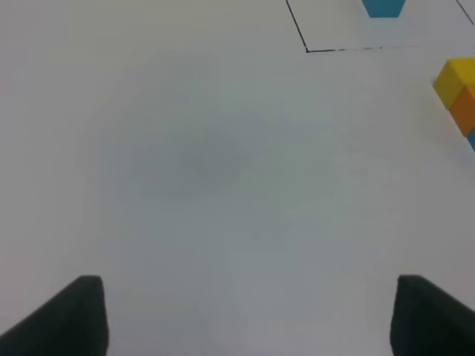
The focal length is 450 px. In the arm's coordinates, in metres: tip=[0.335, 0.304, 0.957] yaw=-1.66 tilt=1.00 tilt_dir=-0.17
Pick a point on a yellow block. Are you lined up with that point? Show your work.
Yellow block: at (457, 73)
Where the gripper would land if it went straight down: below the image
Offset right in the image ≈ 0.245 m
Offset up in the image ≈ 0.305 m
Image right, in the arm's axes = (cos(yaw), sin(yaw)) = (cos(-1.66), sin(-1.66)) = (-0.089, -0.996)
Image up, in the arm's axes = (-sin(yaw), cos(yaw)) = (0.996, -0.089)
Move = offset right × image right + offset up × image up = 0.245 × (-0.089, -0.996) + 0.305 × (0.996, -0.089) = (0.282, -0.271) m
Target = tip + move = (0.335, 0.304) + (0.282, -0.271) = (0.617, 0.033) m
Length of the move = √(0.282² + (-0.271)²) = 0.391 m
Lined up (within 0.02 m)? 0.391 ≥ 0.02, so no
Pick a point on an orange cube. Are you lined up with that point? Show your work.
Orange cube: at (462, 110)
Where the gripper would land if it went straight down: below the image
Offset right in the image ≈ 0.254 m
Offset up in the image ≈ 0.275 m
Image right, in the arm's axes = (cos(yaw), sin(yaw)) = (cos(-1.66), sin(-1.66)) = (-0.089, -0.996)
Image up, in the arm's axes = (-sin(yaw), cos(yaw)) = (0.996, -0.089)
Move = offset right × image right + offset up × image up = 0.254 × (-0.089, -0.996) + 0.275 × (0.996, -0.089) = (0.251, -0.277) m
Target = tip + move = (0.335, 0.304) + (0.251, -0.277) = (0.586, 0.027) m
Length of the move = √(0.251² + (-0.277)²) = 0.374 m
Lined up (within 0.02 m)? 0.374 ≥ 0.02, so no
